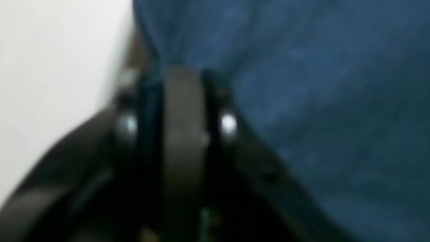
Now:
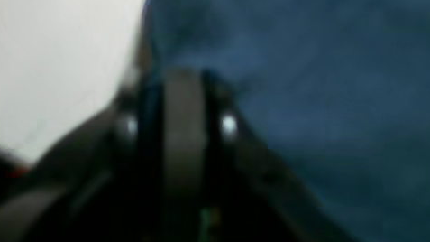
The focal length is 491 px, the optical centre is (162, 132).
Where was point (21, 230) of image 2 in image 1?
on the gripper
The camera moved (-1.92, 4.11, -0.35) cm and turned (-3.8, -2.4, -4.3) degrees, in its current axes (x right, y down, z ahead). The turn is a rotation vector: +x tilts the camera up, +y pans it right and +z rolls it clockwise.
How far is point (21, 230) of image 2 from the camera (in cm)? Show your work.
Match in image 1: it moves with the camera, so can't triangulate
Depth by eye ≈ 7.1 cm
